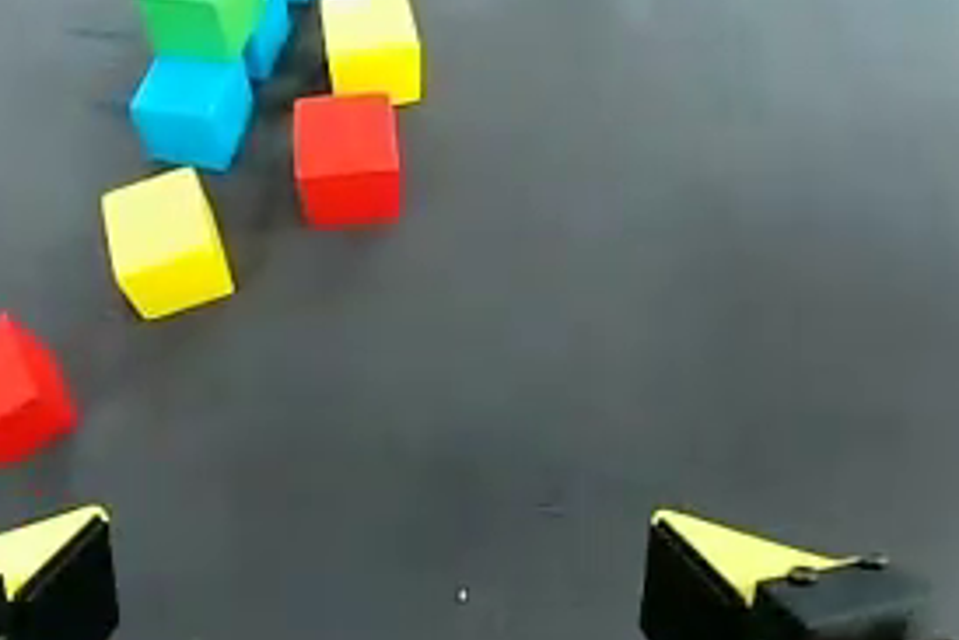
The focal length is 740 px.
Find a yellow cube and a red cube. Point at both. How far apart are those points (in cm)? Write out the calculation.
Yellow cube: pixel (169, 257), depth ≈ 20.4 cm
Red cube: pixel (5, 403), depth ≈ 18.4 cm
Gap in the image plane ≈ 6.1 cm
Depth gap = 20.4 − 18.4 = 2.0 cm
Total distance = √(gap in the image plane² + depth gap²) = √(6.1² + 2.0²) = 6.4 cm
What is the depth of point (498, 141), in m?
0.252
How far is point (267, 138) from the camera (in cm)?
25.8
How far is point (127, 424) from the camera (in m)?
0.209
